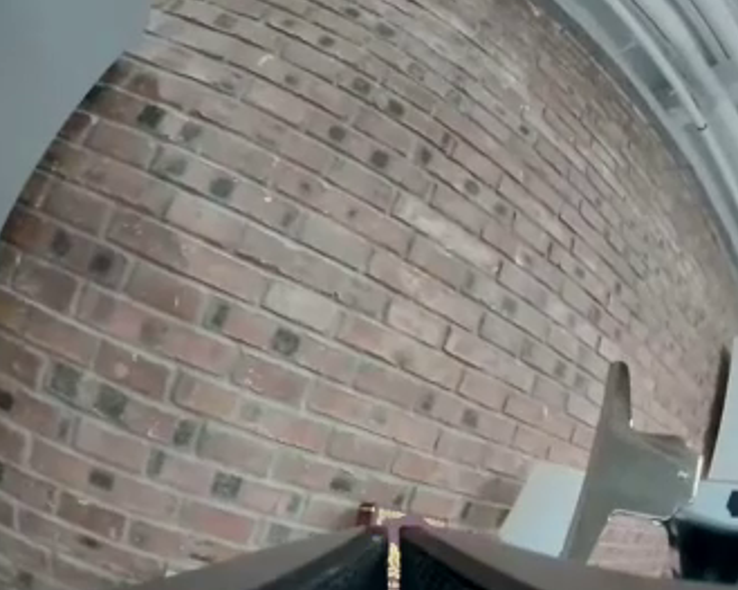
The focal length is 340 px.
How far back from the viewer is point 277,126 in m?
0.535

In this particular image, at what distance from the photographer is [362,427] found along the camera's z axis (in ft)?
1.679

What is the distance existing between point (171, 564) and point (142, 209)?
0.536 metres

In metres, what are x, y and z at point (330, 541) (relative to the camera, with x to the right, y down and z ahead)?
(-0.012, 0.070, 0.080)

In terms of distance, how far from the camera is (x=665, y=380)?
0.849 m

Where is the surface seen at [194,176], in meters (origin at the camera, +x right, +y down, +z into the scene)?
(-0.262, -0.185, 0.482)

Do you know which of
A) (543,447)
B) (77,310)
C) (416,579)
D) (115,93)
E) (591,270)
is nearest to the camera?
(416,579)

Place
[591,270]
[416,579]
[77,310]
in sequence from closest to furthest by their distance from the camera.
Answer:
[416,579]
[77,310]
[591,270]

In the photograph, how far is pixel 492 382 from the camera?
60.7cm

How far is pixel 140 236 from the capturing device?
1.460 feet

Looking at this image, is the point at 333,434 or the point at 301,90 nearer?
the point at 333,434

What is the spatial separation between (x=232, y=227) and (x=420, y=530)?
1.612 ft

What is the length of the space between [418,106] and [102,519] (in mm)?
889

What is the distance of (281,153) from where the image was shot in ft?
1.743

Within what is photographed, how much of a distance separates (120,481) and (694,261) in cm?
180.8

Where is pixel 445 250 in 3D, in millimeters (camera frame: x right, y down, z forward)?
(137, -83, 607)

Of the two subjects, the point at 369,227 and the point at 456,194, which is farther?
the point at 456,194

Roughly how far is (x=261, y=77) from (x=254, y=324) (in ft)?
1.385

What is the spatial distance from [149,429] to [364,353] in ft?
1.126

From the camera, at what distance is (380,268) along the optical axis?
1.836 ft

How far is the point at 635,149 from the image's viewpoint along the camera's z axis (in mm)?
933

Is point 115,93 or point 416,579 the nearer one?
point 416,579

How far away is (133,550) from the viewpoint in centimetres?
36.2
